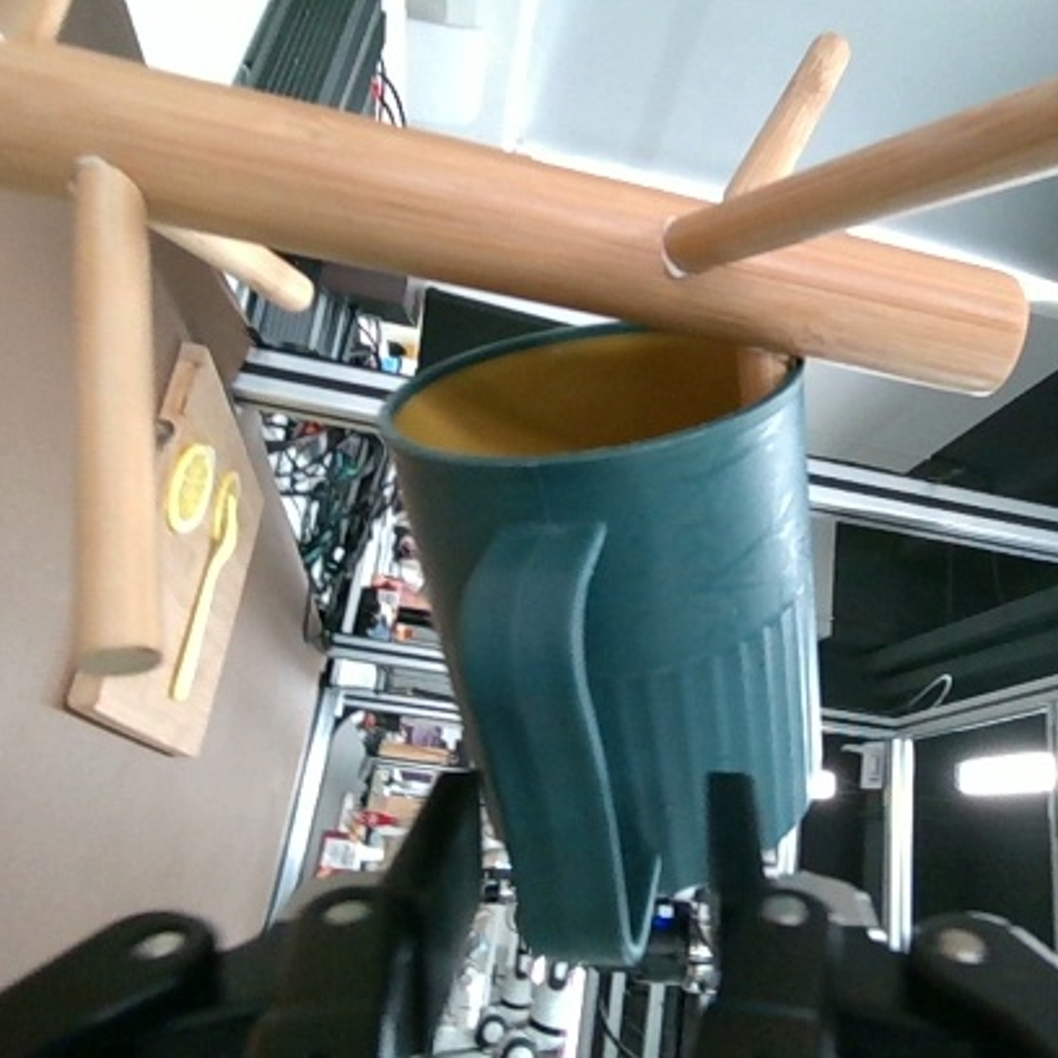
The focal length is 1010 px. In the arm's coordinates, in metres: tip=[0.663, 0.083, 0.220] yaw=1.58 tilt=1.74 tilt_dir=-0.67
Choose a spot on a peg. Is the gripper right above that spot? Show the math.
Peg: pixel (859, 193)
Going straight down, the gripper lands: left of the picture
Error right in the picture ≈ 0.096 m
Error up in the picture ≈ -0.045 m
Picture right, in the arm's axes = (cos(yaw), sin(yaw)) = (cos(1.58), sin(1.58)) = (-0.009, 1.000)
Picture up, in the arm's axes = (-sin(yaw), cos(yaw)) = (-1.000, -0.009)
Move = error right × picture right + error up × picture up = 0.096 × (-0.009, 1.000) + (-0.045) × (-1.000, -0.009) = (0.044, 0.096) m
Target = tip + move = (0.663, 0.083) + (0.044, 0.096) = (0.707, 0.179) m
Length of the move = √(0.044² + 0.096²) = 0.106 m
Lined up (within 0.02 m)? 0.106 ≥ 0.02, so no
